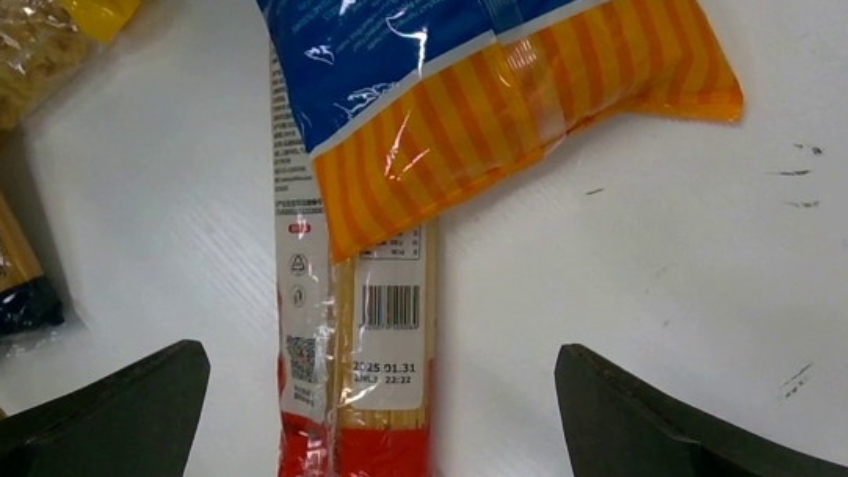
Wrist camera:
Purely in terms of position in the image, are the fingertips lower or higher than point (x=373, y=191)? lower
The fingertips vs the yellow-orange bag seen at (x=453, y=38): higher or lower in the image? lower
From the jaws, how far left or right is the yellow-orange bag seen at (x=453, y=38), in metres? right 0.024
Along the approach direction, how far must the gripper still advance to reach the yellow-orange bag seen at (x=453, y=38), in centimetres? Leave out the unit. 13.7
